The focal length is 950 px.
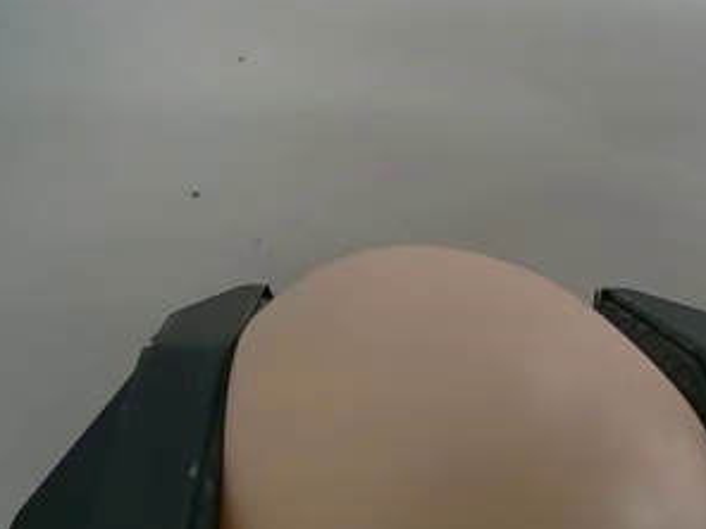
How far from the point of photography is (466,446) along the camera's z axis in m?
0.065

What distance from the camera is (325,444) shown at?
0.216ft

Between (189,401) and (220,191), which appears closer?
(189,401)

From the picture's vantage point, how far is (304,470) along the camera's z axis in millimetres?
65

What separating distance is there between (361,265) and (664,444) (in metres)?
0.029

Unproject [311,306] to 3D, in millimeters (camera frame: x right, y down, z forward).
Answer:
(-3, 3, 77)

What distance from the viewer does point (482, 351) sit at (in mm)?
69

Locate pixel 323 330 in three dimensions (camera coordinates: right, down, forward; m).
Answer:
(-0.002, 0.005, 0.073)

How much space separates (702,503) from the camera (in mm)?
64

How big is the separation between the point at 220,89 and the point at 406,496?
0.074m

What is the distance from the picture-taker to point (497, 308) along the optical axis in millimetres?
74

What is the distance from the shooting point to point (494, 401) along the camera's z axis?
0.066 metres

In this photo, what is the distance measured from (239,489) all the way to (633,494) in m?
0.027

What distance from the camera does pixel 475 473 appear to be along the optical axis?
0.209ft

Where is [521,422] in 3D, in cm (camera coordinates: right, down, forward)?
(1.2, 1.1, 6.5)

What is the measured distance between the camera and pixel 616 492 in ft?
0.205

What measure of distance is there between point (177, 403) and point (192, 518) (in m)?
0.011
